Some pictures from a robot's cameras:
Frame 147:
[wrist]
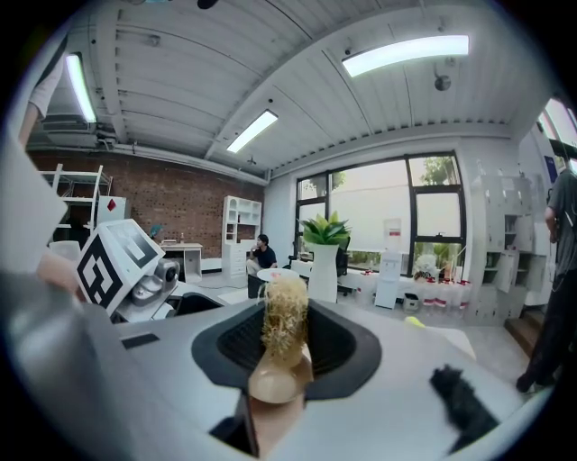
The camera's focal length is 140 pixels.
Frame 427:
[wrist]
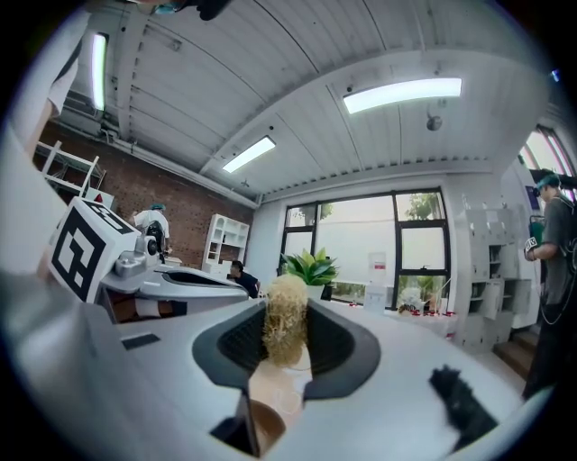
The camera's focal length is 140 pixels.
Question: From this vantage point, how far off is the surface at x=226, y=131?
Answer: ~178cm.

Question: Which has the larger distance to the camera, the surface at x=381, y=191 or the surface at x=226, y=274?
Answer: The surface at x=226, y=274.

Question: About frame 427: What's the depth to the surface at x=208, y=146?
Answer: ~209cm.

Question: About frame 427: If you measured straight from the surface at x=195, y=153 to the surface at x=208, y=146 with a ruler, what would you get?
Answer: ~46cm.

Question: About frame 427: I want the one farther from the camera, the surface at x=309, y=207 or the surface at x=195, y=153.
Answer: The surface at x=309, y=207.

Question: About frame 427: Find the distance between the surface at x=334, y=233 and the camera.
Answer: ~285cm.

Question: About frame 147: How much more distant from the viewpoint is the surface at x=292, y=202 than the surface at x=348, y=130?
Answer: ~151cm.

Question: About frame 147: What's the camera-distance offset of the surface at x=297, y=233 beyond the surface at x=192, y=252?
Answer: ~109cm.

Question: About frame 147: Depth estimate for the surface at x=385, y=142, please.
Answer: ~183cm.

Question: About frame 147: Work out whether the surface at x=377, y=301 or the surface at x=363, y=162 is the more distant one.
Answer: The surface at x=363, y=162.

